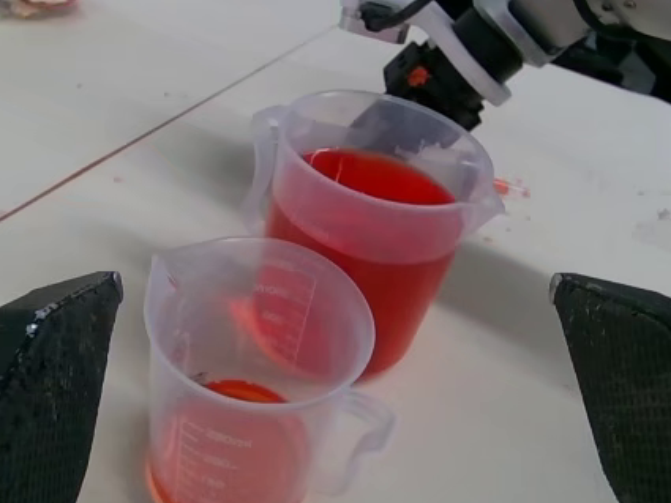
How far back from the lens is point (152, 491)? Close to 23.2 cm.
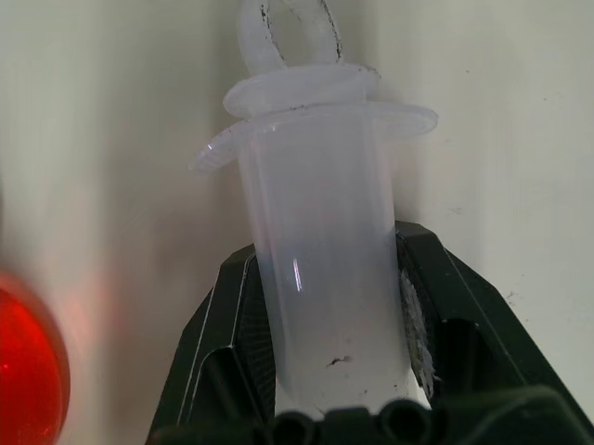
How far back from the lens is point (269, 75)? Close to 7.6 cm.
